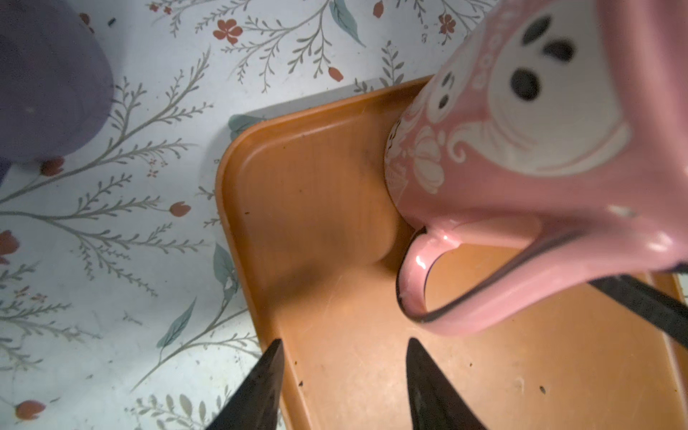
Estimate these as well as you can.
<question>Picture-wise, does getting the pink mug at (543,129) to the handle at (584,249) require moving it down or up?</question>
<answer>down</answer>
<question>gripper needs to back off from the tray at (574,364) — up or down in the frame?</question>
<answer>up</answer>
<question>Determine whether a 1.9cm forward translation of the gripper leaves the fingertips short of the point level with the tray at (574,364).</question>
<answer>yes</answer>
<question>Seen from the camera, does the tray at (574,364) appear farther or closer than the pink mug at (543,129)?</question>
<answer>farther</answer>
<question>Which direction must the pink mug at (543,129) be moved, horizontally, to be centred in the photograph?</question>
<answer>left</answer>
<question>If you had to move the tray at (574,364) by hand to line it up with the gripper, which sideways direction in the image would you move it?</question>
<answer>left</answer>
